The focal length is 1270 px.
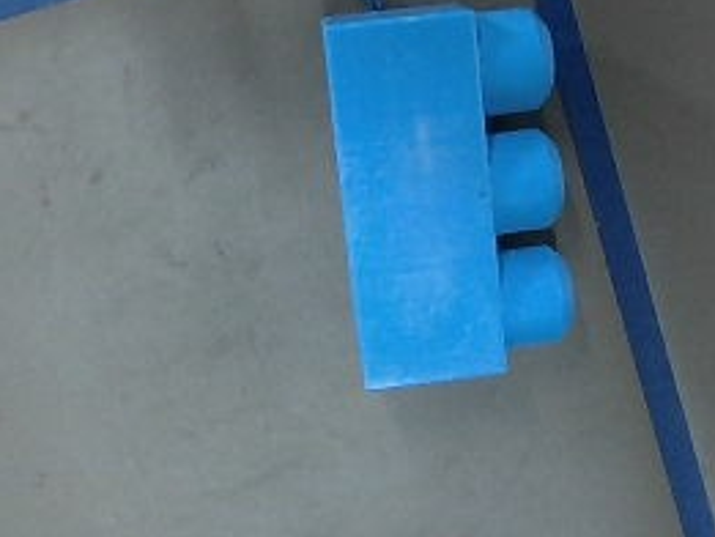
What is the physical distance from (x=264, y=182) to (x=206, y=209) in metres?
0.017

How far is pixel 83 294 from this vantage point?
0.351m

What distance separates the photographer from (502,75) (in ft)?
1.027

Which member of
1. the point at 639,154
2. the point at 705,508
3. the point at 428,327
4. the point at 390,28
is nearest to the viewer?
the point at 390,28

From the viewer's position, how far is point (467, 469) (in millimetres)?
371

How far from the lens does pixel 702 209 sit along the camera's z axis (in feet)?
1.161

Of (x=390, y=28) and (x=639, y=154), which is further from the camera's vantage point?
(x=639, y=154)

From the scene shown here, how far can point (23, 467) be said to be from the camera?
0.363 metres

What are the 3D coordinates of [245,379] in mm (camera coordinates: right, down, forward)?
(-31, 30, 360)

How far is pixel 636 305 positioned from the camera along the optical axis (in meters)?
0.361

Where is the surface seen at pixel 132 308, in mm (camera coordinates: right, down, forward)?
(-61, 10, 353)

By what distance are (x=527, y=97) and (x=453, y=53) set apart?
0.025 m

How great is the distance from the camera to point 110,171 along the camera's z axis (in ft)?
1.123

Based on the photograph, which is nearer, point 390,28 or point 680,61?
point 390,28

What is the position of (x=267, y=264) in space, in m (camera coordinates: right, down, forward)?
(-0.025, -0.001, 0.352)

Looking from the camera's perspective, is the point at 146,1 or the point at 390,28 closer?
the point at 390,28

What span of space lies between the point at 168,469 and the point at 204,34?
12.2 cm

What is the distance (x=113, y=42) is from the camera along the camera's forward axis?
33.3 cm

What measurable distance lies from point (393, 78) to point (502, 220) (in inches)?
1.87

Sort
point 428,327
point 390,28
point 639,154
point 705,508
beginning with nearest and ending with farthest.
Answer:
point 390,28, point 428,327, point 639,154, point 705,508

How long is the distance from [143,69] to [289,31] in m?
0.039

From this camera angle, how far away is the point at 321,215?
0.349 meters

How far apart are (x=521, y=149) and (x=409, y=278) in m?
0.044
